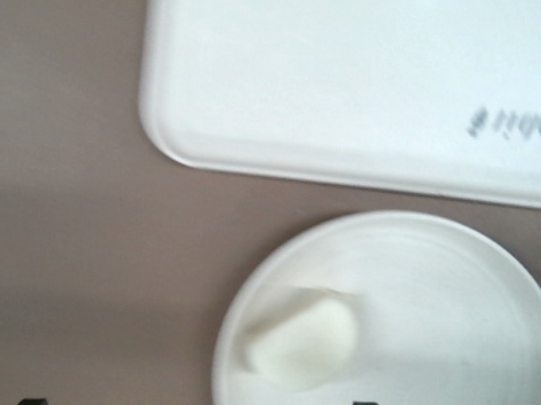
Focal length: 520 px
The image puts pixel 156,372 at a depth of 32 cm.
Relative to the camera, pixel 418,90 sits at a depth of 31 cm.
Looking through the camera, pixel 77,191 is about 31 cm away.
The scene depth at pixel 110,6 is 31 cm.
